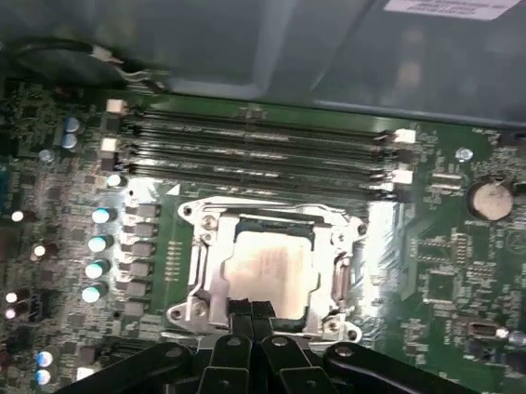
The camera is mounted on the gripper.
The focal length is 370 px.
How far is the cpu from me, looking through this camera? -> 19.4 cm
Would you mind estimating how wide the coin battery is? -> 2.3 cm
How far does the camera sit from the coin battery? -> 19.6 cm
